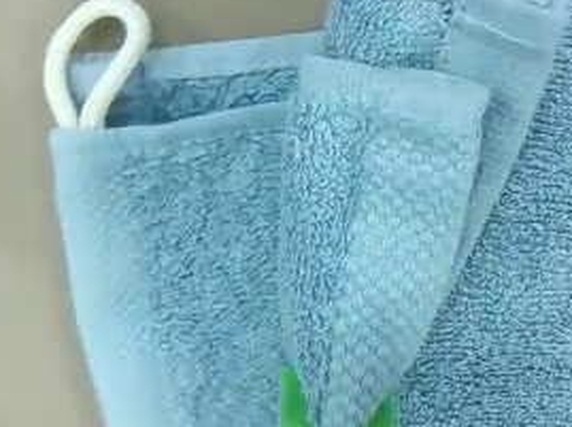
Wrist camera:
Give me the depth of the towel located at (x=368, y=213).
A: 481 mm
B: 247 mm
C: 127 mm
C

Find the distance between the point at (x=381, y=215) and the camera.
A: 82 mm
B: 126 mm
C: 196 mm
D: 303 mm
B

What's the z-distance of the point at (x=262, y=94) from the camera?
A: 163 mm
B: 78 mm
A

Distance of the point at (x=364, y=349) from the lens?
A: 275 mm
B: 60 mm
C: 128 mm
D: 588 mm
C

Range to the point at (x=502, y=166)?
A: 136 mm
B: 90 mm
A

Which is more close to camera, the point at (x=562, y=190) or the point at (x=411, y=105)?
A: the point at (x=562, y=190)
B: the point at (x=411, y=105)
B

